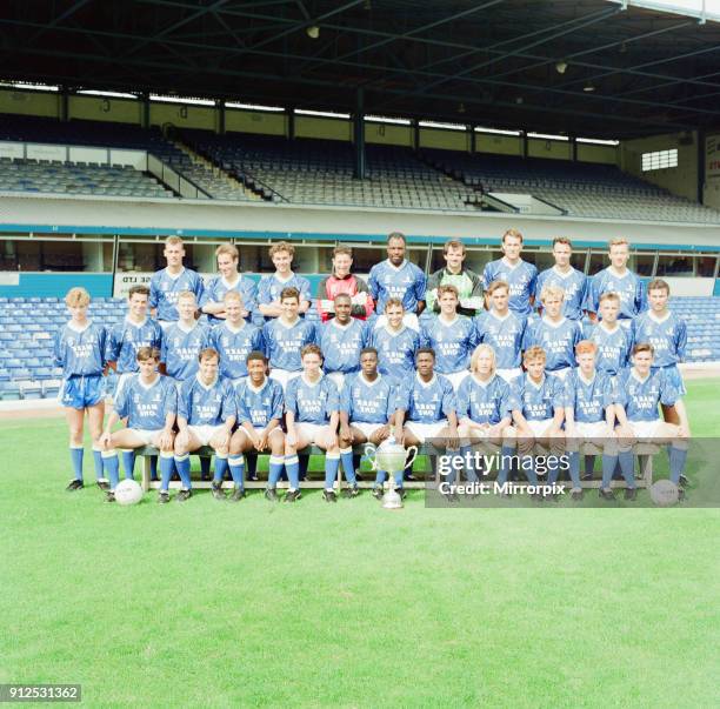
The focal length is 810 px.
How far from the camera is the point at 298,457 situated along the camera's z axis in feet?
24.1

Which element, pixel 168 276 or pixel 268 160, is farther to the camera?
pixel 268 160

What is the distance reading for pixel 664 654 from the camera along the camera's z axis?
3939mm

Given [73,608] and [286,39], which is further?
[286,39]

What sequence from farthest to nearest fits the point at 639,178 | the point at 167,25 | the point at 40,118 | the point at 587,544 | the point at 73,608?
1. the point at 639,178
2. the point at 40,118
3. the point at 167,25
4. the point at 587,544
5. the point at 73,608

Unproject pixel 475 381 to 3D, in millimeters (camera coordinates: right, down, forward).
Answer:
(1045, 244, 7301)

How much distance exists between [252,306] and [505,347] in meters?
2.49

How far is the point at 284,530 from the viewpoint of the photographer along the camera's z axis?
20.1 feet

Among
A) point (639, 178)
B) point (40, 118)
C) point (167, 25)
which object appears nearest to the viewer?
point (167, 25)

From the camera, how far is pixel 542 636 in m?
4.16

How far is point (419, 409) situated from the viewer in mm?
7328

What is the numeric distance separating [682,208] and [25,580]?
31744 millimetres

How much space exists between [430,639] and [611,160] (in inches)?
1425

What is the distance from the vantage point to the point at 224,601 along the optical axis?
470 cm

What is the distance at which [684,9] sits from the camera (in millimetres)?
19594

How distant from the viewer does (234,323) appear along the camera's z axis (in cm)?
752

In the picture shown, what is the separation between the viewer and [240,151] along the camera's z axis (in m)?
27.6

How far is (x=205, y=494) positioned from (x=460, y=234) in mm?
20423

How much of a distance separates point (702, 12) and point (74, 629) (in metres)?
20.8

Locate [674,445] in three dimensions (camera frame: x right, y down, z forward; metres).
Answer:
(2.79, 0.80, 7.18)

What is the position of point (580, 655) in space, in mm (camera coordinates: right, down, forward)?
(1073, 1465, 3938)

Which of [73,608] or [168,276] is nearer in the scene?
[73,608]

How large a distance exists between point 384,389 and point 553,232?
21.9 metres
